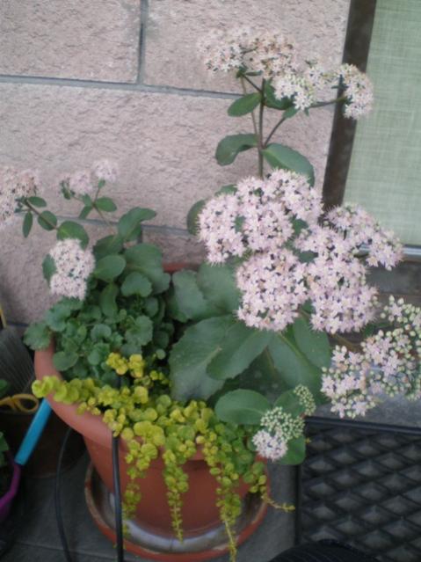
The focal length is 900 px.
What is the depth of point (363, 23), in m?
1.19
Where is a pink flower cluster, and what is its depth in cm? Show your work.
Pixel: (286, 251)
Endpoints: (206, 205), (376, 300)
Apparent size = sqrt((376 - 206)^2 + (300 - 205)^2) = 195 px
True size ≈ 20.4 cm
Distance = focal length * true size / apparent size = 900 * 20.4 / 195 = 94.2 cm
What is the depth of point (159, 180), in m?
1.25
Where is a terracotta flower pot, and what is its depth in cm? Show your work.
Pixel: (153, 479)
Endpoints: (35, 372), (213, 527)
Apparent size = sqrt((213 - 35)^2 + (527 - 372)^2) = 236 px
True size ≈ 29.1 cm
Distance = focal length * true size / apparent size = 900 * 29.1 / 236 = 111.0 cm
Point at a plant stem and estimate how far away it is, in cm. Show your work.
Pixel: (261, 131)
Endpoints: (260, 177), (264, 78)
Apparent size = sqrt((264 - 260)^2 + (177 - 78)^2) = 99 px
True size ≈ 11.7 cm
Distance = focal length * true size / apparent size = 900 * 11.7 / 99 = 106.4 cm
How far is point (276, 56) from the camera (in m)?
1.01
